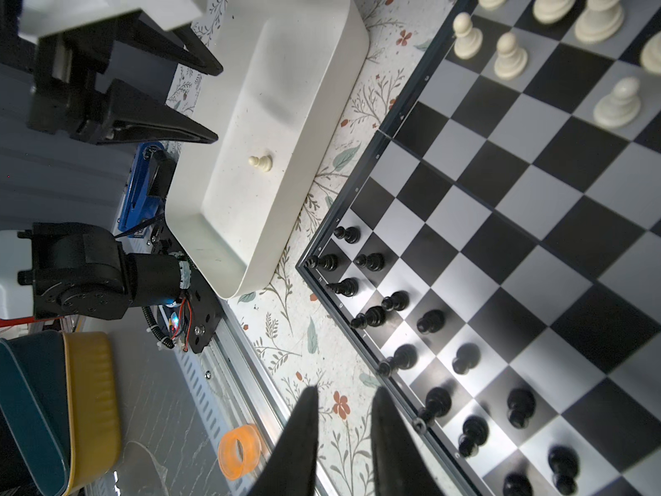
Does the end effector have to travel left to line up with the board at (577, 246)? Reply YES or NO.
NO
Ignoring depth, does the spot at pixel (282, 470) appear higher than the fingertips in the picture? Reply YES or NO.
NO
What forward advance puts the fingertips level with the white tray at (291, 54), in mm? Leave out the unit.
285
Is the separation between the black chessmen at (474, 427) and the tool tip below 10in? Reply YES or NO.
YES
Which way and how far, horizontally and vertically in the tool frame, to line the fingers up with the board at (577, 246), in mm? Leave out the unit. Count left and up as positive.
(-114, 25)
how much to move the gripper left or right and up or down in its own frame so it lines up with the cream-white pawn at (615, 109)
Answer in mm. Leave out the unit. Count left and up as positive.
(-122, 81)
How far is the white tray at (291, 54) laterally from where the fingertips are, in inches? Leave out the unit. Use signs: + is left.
2.1
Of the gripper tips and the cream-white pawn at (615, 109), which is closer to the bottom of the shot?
the gripper tips
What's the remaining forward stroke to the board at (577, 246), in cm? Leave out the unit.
5.7
